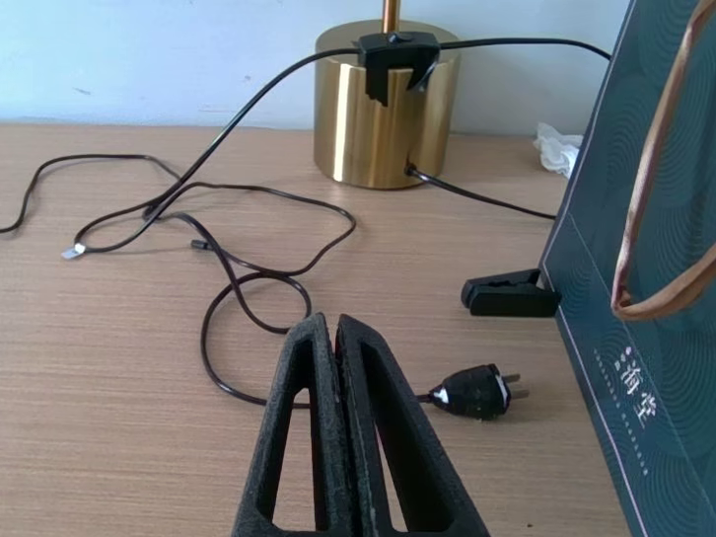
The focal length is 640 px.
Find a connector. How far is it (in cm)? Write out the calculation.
Position in the image: (475, 396)
Opposite edges: (463, 370), (487, 418)
Size in pixels = √((487 - 463)² + (418 - 370)²) = 54 px
Physical size ≈ 3.1 cm
Depth = focal length · physical size / size in pixels = 640 · 3.1 / 54 = 36.7 cm
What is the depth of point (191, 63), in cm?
61.2
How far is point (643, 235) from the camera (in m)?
0.326
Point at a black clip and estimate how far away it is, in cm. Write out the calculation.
Position in the image: (506, 294)
Opposite edges: (462, 293), (555, 293)
Size in pixels = 555 - 462 = 93 px
Physical size ≈ 6.3 cm
Depth = focal length · physical size / size in pixels = 640 · 6.3 / 93 = 43.4 cm
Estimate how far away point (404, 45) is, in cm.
47.9
